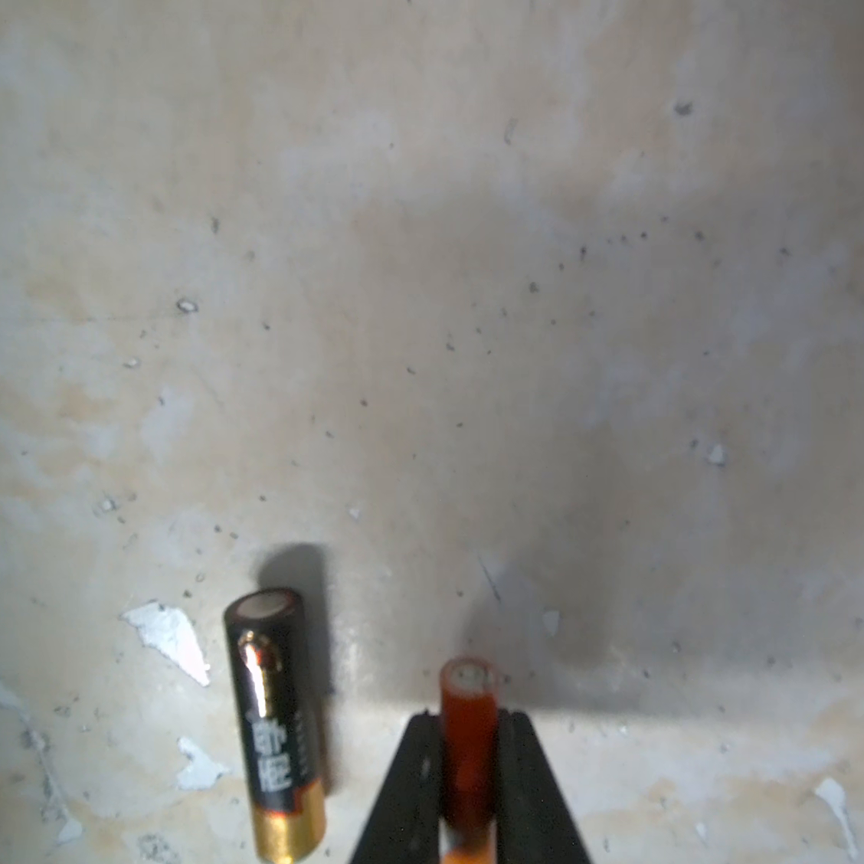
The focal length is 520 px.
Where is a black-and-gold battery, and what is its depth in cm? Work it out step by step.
Location: (275, 700)
Endpoints: (261, 591), (299, 859)
Apparent size = √((299 − 261)² + (859 − 591)²) = 271 px
Physical size ≈ 5.0 cm
Distance = focal length × physical size / apparent size = 520 × 5.0 / 271 = 9.6 cm
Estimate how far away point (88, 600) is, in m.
0.10
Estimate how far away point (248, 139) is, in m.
0.09
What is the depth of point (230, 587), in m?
0.10
